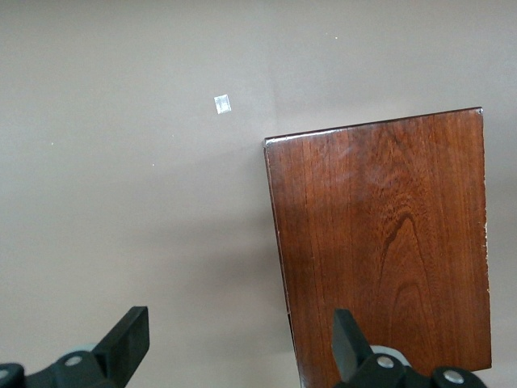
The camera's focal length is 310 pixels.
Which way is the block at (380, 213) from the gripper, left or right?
right
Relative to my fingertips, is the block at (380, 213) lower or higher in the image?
higher
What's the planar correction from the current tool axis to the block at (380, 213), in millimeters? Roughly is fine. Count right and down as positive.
(153, -24)
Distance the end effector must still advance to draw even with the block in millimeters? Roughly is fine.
214
